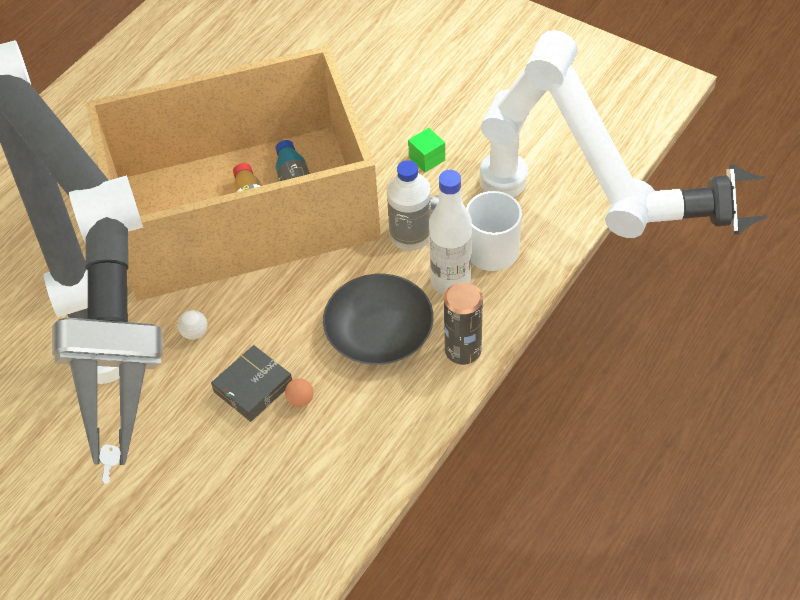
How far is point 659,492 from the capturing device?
2.60 metres

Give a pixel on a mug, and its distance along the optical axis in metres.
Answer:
[494,219], 1.941 metres

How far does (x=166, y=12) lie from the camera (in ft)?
7.48

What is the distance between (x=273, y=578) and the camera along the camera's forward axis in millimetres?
1641

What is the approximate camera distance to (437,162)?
2038 millimetres

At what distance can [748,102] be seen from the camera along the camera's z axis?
10.577 feet

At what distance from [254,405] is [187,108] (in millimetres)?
505

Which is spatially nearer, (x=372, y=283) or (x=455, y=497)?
(x=372, y=283)

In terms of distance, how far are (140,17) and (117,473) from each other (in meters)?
0.92

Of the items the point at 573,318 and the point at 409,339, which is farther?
the point at 573,318

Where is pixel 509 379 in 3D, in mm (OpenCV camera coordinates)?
(238, 173, 2771)

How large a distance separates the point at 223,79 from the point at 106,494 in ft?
2.14

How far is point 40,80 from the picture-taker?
336.5 centimetres

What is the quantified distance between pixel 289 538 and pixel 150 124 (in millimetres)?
701

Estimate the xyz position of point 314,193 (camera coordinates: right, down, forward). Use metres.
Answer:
(-0.123, -0.153, 1.832)

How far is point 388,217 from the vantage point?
192.2 centimetres

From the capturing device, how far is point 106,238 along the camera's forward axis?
1.41 metres
